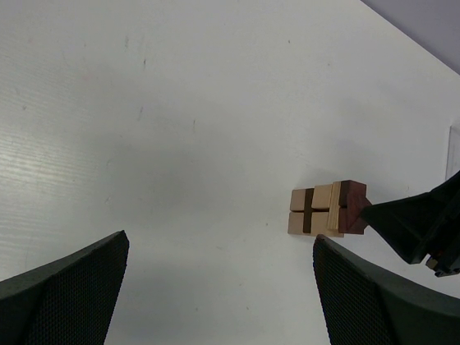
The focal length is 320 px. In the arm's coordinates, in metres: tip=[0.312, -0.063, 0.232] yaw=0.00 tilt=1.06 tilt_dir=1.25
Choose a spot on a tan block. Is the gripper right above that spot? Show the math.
Tan block: pixel (323, 192)
Spot straight below the gripper: (123, 232)
Gap right in the picture ≈ 0.228 m
Gap up in the picture ≈ 0.051 m
Picture right, in the arm's axes = (cos(yaw), sin(yaw)) = (cos(0.00), sin(0.00)) = (1.000, 0.000)
Picture up, in the arm's axes = (-sin(yaw), cos(yaw)) = (0.000, 1.000)
Move = gap right * picture right + gap up * picture up = 0.228 * (1.000, 0.000) + 0.051 * (0.000, 1.000) = (0.228, 0.051) m
Goal = tip + move = (0.312, -0.063) + (0.228, 0.051) = (0.540, -0.012) m
Length of the move = sqrt(0.228^2 + 0.051^2) = 0.234 m
Lined up (within 0.02 m)? 0.234 >= 0.02, so no
